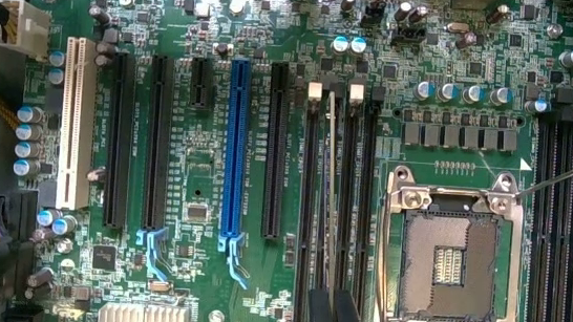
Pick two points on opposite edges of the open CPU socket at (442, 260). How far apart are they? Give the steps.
Actual size ≈ 6.4 cm
Edges: (401, 258), (518, 264)
Size in the image = sqrt((518 - 401)^2 + (264 - 258)^2) = 117 px
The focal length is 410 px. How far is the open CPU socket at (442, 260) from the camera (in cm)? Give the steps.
Depth = focal length * actual size / size in the image = 410 * 6.4 / 117 = 22.4 cm
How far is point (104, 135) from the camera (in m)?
0.22
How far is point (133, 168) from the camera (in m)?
0.22
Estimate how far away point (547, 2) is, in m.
0.22
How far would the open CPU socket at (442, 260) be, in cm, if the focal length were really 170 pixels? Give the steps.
Depth = focal length * actual size / size in the image = 170 * 6.4 / 117 = 9.3 cm
